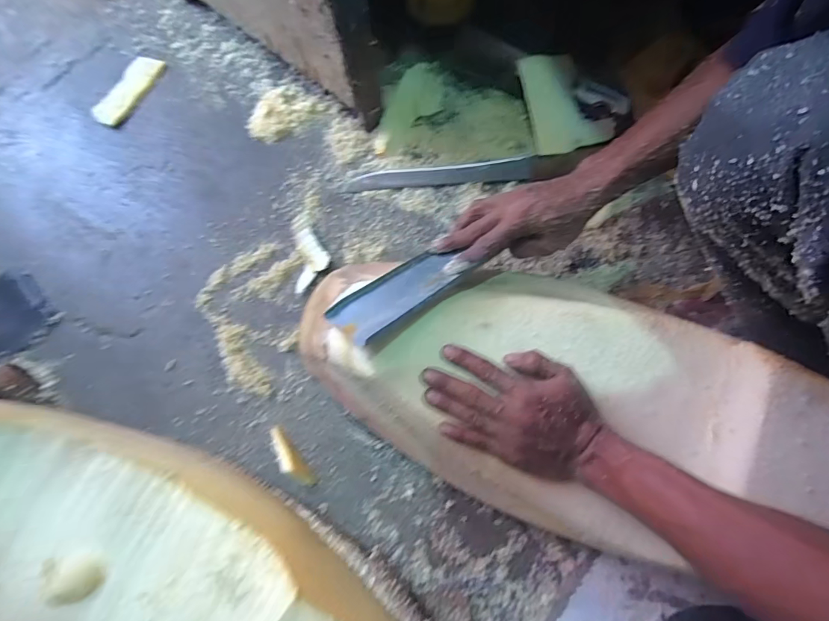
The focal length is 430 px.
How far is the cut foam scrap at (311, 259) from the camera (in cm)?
62.3
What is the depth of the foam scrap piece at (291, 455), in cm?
52.8
